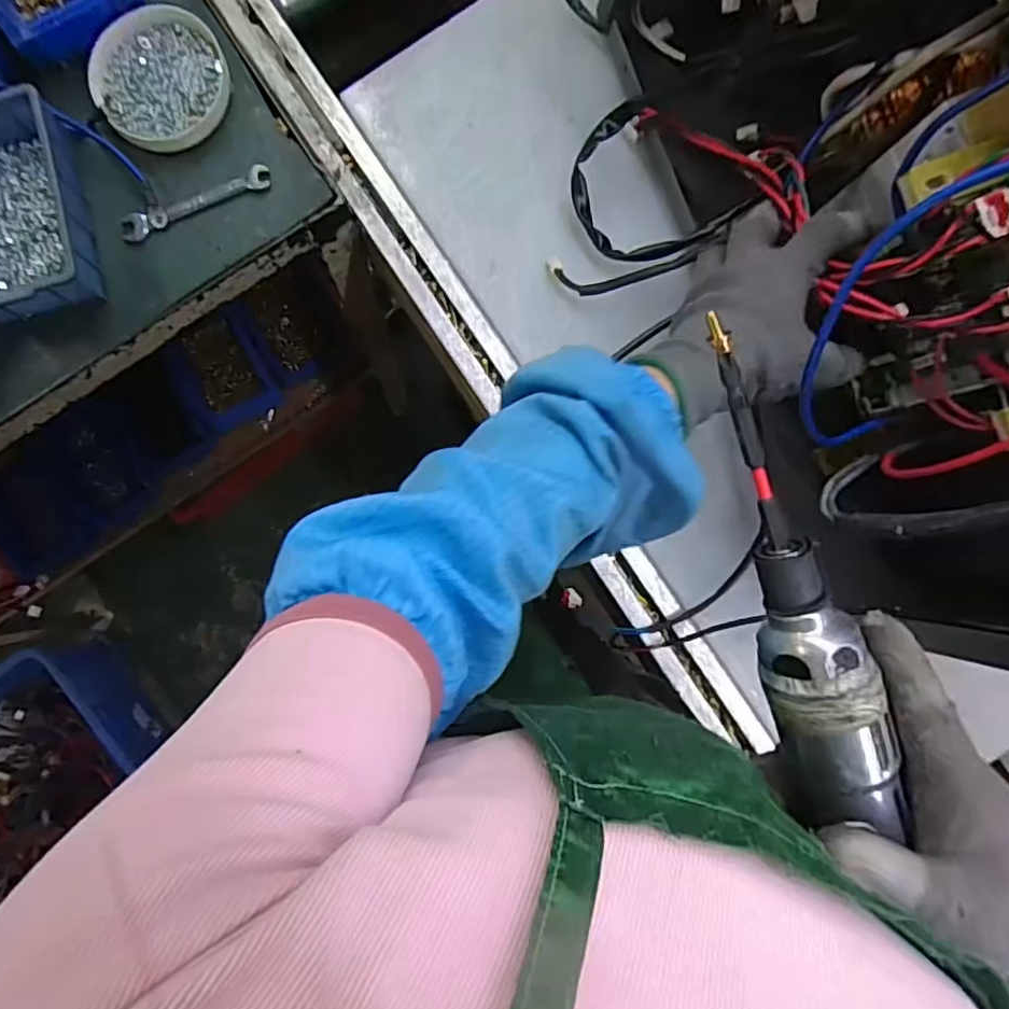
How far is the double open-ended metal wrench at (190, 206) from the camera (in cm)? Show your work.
Opposite edges: (122, 234), (270, 173)
Physical size across the line of sight ≈ 12.5 cm
Size in the image = √((270 − 122)² + (234 − 173)²) = 160 px
Focal length ≈ 630 px
Depth = focal length × physical size ÷ size in the image = 630 × 12.5 ÷ 160 = 49.2 cm
